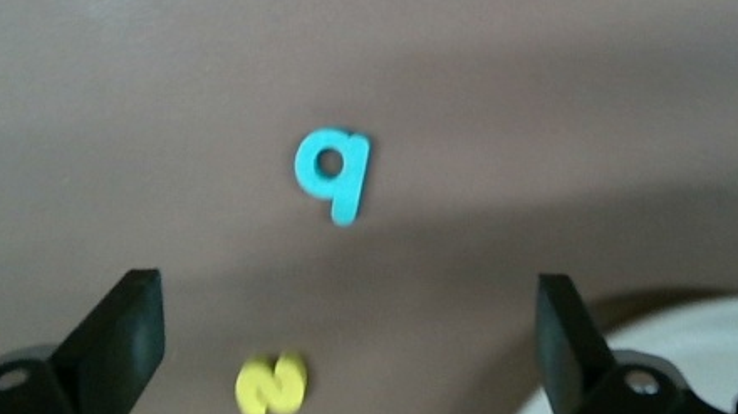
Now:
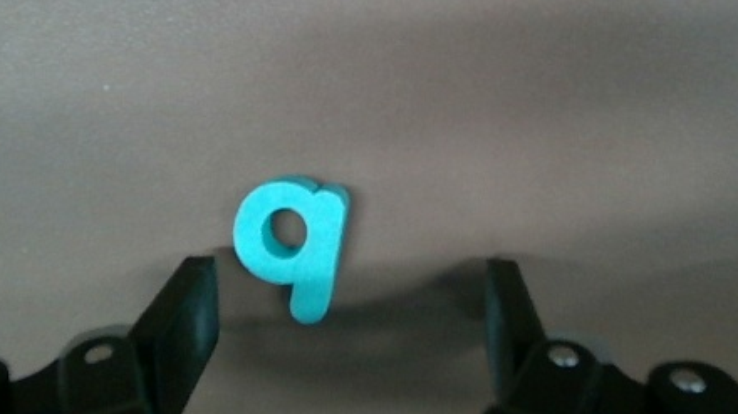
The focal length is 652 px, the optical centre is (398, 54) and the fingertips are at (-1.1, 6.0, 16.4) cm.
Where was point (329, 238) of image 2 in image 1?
[358, 169]
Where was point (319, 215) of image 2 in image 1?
[352, 152]
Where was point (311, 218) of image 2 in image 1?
[346, 154]
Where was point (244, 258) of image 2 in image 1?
[300, 180]
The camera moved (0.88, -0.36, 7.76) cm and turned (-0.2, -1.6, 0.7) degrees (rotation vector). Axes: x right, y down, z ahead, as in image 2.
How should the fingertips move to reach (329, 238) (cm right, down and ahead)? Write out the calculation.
In image 1: (358, 169)
Lens distortion: small
With the camera's turn undone = (358, 169) rotated by (0.2, 1.6, -0.7) degrees = (378, 167)
Disparity in y = 167 - 238 = -71 px
Pixels from centre = 167 - 54 = 113 px
Depth = (focal length · move down - pixels from centre · move ahead) / disparity = (652 · (-0.36) - 113 · 7.76) / (-71) = (-234.72 - 876.88) / (-71) = -1111.6 / (-71) = 15.7 cm
Right of the camera = (x - centre x) · depth / focal length = (329 - 398) · 15.7 / 652 = -1.7 cm
Down from the camera = (y - centre y) · depth / focal length = (238 - 54) · 15.7 / 652 = 4.4 cm
From the fingertips = (right, down, depth) - fingertips = (-1.7, 4.4, 15.7) - (-1.1, 6.0, 16.4) = (-0.6, -1.6, -0.7) cm
Between the fingers? maybe
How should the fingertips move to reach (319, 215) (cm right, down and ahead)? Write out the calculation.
In image 1: (352, 152)
Lens distortion: small
With the camera's turn undone = (352, 152) rotated by (0.2, 1.6, -0.7) degrees = (371, 150)
Disparity in y = 150 - 215 = -65 px
Pixels from centre = 150 - 54 = 96 px
Depth = (focal length · move down - pixels from centre · move ahead) / disparity = (652 · (-0.36) - 96 · 7.76) / (-65) = (-234.72 - 744.96) / (-65) = -979.68 / (-65) = 15.1 cm
Right of the camera = (x - centre x) · depth / focal length = (319 - 398) · 15.1 / 652 = -1.8 cm
Down from the camera = (y - centre y) · depth / focal length = (215 - 54) · 15.1 / 652 = 3.7 cm
From the fingertips = (right, down, depth) - fingertips = (-1.8, 3.7, 15.1) - (-1.1, 6.0, 16.4) = (-0.7, -2.3, -1.3) cm
Between the fingers? no
